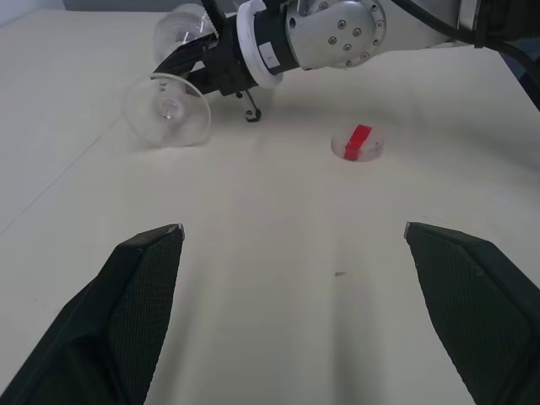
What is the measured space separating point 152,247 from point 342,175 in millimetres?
195

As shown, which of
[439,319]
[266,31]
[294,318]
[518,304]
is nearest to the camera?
[518,304]

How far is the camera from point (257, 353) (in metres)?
0.161

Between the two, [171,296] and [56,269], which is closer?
[171,296]

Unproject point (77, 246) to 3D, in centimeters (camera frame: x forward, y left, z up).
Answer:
(21.2, 12.4, -2.8)

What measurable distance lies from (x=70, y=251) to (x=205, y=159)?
11.8 cm

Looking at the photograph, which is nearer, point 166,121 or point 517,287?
point 517,287

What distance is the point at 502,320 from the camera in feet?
0.205

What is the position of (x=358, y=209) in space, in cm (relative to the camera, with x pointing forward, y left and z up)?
(22.7, -5.9, -0.4)

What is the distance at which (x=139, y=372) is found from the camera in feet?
0.222

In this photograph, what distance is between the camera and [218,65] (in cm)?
25.9

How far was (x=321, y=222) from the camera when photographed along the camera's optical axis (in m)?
0.220

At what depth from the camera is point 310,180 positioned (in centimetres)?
24.9

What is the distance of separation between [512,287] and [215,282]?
0.151 m

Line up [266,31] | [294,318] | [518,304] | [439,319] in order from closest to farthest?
1. [518,304]
2. [439,319]
3. [294,318]
4. [266,31]

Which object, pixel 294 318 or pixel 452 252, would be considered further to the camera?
pixel 294 318

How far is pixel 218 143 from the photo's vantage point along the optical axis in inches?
11.24

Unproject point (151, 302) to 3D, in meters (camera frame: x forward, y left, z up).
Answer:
(0.075, 0.027, -0.022)

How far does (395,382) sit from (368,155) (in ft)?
0.551

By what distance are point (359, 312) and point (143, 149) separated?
218 mm

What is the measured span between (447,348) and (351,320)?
0.094 metres

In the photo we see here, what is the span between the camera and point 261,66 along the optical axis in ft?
0.835

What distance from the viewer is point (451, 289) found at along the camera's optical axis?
0.078 m
